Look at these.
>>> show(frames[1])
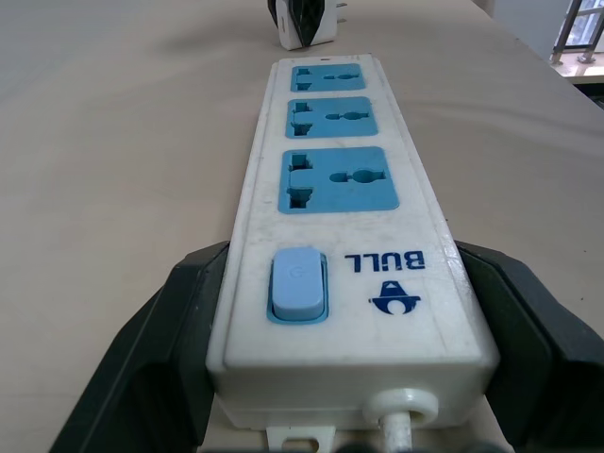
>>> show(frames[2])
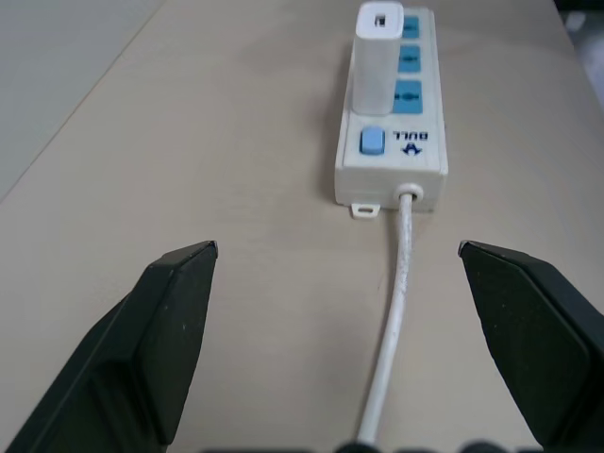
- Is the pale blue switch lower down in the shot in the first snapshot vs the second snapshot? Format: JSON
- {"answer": "yes"}
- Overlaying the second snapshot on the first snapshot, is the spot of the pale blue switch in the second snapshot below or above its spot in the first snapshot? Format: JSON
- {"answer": "above"}
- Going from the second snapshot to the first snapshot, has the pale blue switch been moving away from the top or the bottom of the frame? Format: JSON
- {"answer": "the top"}
